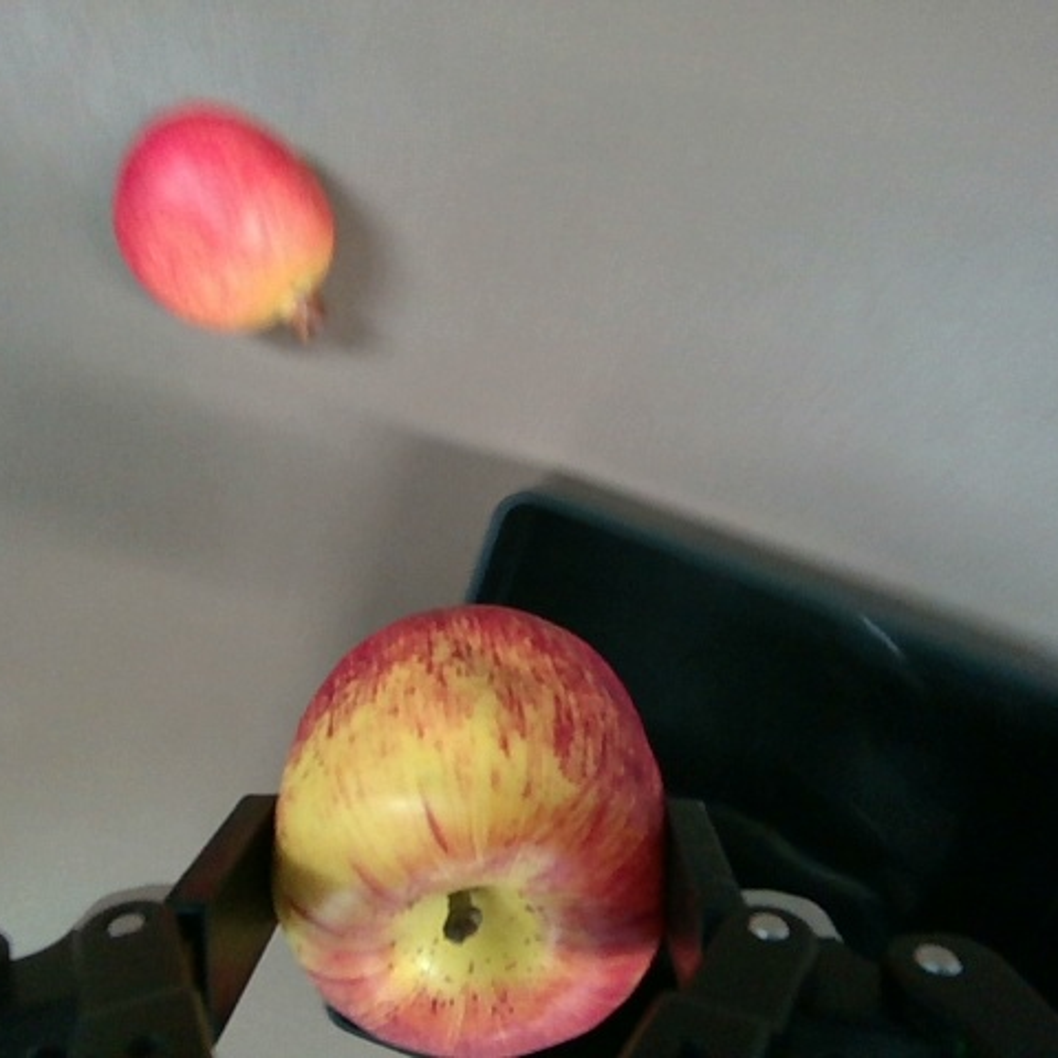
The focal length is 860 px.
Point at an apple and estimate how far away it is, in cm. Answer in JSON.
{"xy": [470, 816], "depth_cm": 13.0}
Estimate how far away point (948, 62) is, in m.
0.341
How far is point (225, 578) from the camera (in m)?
0.399
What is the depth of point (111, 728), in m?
0.420
